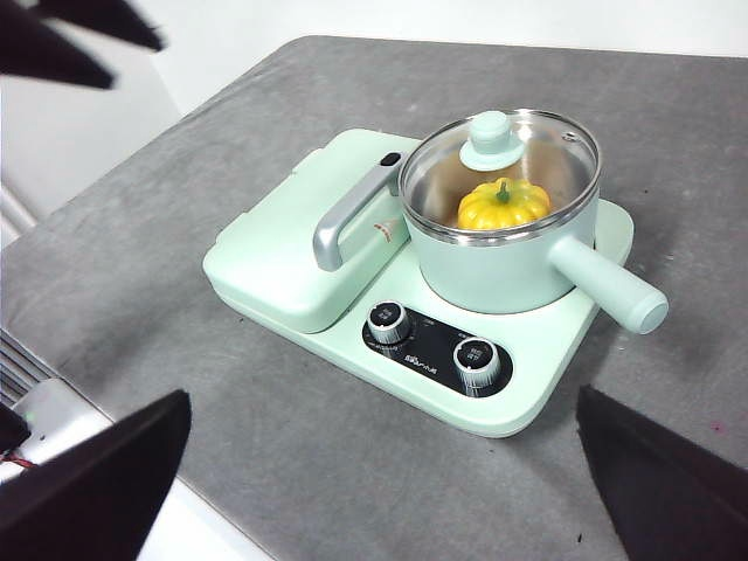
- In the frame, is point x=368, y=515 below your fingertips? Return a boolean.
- True.
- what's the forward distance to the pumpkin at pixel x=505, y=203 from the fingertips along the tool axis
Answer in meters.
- 0.331 meters ahead.
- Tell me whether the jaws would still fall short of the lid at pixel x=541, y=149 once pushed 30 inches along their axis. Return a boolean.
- False
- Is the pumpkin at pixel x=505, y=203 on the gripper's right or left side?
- Right for the pumpkin at pixel x=505, y=203.
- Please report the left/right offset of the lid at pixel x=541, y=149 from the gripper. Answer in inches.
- Something like 5.1 inches right.
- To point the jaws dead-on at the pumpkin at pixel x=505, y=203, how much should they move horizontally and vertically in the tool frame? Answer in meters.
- You'd move 0.102 meters right and 0.029 meters down.
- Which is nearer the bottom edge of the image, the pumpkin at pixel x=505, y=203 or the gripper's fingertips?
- The gripper's fingertips are nearer the bottom of the image than the pumpkin at pixel x=505, y=203.
